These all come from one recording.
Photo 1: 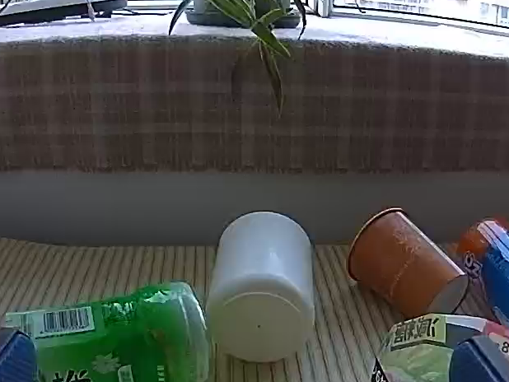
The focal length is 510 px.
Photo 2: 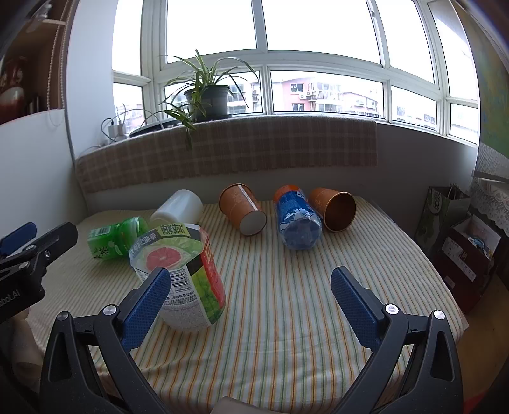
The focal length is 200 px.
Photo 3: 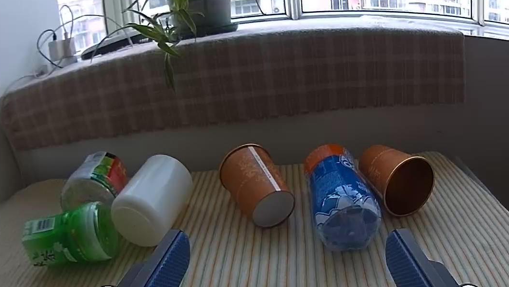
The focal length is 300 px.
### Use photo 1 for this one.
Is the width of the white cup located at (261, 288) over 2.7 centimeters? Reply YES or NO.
YES

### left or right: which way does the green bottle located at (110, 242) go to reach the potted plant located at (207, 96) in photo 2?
right

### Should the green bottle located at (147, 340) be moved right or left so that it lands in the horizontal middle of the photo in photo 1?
right

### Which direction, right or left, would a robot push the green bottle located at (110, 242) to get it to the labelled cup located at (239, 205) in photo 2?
right

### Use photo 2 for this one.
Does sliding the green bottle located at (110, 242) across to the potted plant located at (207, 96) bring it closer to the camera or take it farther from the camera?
farther

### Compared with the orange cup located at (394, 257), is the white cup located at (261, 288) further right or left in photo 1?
left

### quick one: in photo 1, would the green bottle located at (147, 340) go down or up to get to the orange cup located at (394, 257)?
up

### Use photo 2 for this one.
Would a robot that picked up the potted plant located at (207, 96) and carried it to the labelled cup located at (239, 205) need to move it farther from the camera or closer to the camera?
closer

